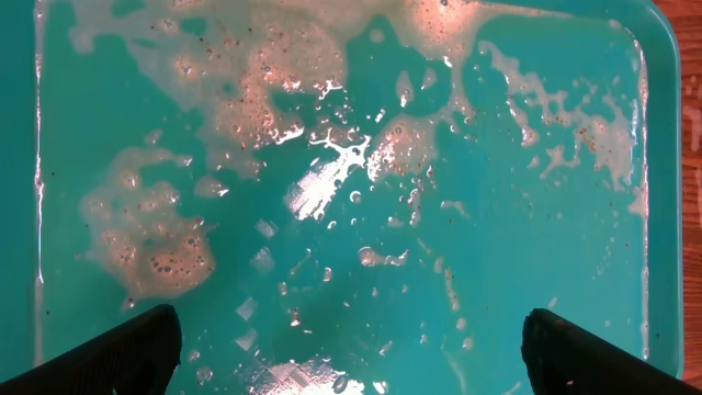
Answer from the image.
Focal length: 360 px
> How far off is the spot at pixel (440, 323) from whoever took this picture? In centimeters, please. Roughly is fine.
approximately 23 centimeters
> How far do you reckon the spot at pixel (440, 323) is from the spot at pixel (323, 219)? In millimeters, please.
approximately 100 millimeters
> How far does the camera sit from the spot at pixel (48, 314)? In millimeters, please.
approximately 180 millimeters
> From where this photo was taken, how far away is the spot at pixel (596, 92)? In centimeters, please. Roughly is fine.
approximately 25 centimeters
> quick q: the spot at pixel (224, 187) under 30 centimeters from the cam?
yes
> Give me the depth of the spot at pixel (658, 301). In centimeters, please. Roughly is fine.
approximately 26 centimeters
